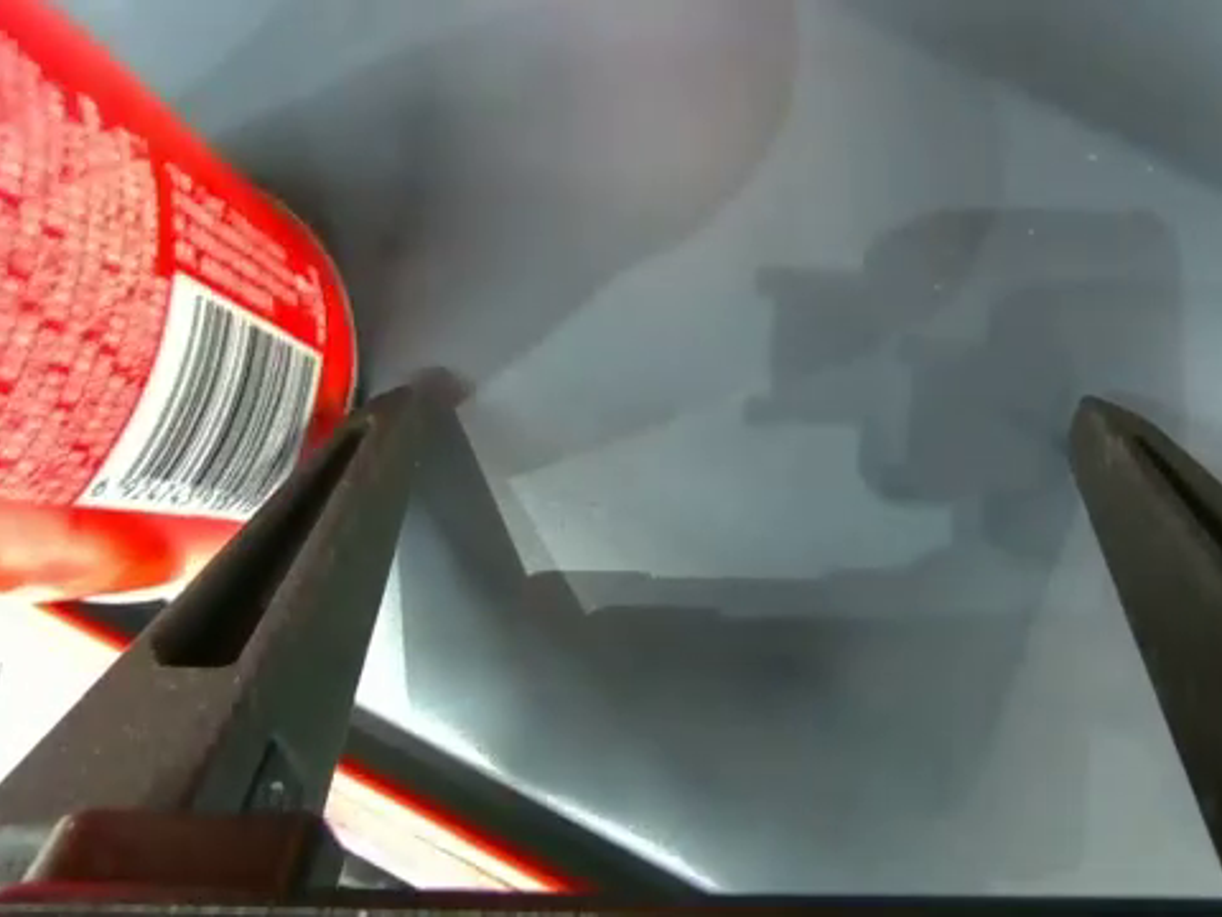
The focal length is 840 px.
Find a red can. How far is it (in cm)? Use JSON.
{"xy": [70, 281], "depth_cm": 7.8}
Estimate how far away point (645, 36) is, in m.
0.132
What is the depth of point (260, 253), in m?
0.107
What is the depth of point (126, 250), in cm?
8.4
